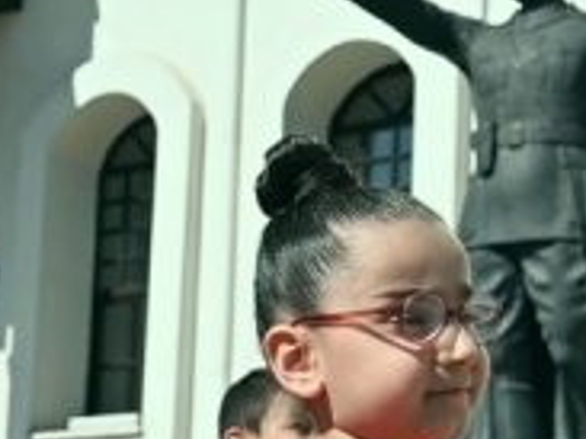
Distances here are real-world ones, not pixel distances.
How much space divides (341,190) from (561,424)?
603 centimetres

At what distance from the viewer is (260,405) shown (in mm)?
4494

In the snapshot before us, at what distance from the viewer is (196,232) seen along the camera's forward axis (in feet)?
43.0

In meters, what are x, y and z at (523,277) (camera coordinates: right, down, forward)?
(0.93, 0.23, 8.21)

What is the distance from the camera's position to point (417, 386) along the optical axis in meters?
2.11

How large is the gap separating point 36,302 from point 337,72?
2622 millimetres

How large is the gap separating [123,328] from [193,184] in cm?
150

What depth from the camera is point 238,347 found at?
41.7 ft

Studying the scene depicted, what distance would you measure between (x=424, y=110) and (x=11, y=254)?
11.3ft

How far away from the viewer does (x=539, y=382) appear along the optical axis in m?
8.26

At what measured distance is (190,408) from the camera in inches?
508

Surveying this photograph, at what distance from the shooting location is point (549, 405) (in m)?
8.27

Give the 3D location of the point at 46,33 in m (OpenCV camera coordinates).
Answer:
(-1.70, -1.28, 14.25)

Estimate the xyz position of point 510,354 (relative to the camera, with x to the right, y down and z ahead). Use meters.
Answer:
(0.87, 0.54, 8.19)

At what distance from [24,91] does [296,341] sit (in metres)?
12.2

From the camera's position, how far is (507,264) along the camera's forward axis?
27.0 ft

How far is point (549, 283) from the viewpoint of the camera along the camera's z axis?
812 centimetres

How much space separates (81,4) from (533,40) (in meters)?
6.40
